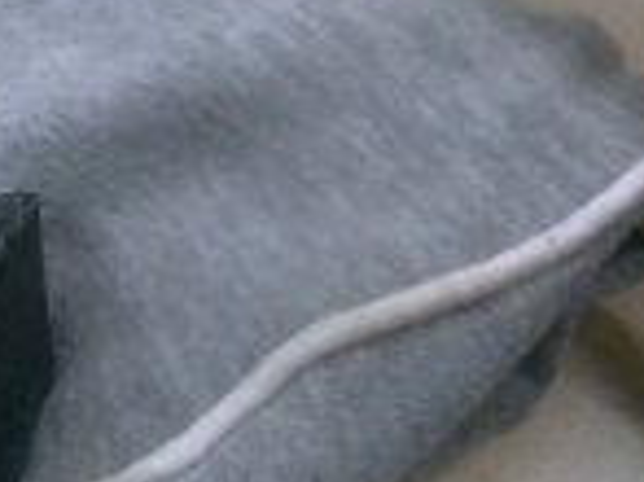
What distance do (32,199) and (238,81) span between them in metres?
0.025

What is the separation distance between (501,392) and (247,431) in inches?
1.19

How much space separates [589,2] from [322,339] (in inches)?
1.84

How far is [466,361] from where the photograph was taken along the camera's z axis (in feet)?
0.303

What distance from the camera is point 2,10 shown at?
0.372ft

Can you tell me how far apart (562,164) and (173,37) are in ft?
0.145

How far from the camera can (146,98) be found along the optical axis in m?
0.100

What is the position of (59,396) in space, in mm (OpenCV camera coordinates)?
(-25, 15, 92)

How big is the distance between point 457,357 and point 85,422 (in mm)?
36

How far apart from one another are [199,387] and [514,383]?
3.6cm

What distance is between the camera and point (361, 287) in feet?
0.306

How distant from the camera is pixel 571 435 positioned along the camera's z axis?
114 millimetres

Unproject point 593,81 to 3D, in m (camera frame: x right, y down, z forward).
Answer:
(0.029, -0.017, 0.101)

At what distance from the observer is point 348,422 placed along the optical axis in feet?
0.292

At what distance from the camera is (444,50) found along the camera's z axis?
0.342 ft

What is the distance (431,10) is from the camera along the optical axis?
10.7 centimetres

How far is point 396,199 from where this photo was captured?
3.83 inches

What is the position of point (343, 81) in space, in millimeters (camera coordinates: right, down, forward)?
(2, -17, 103)
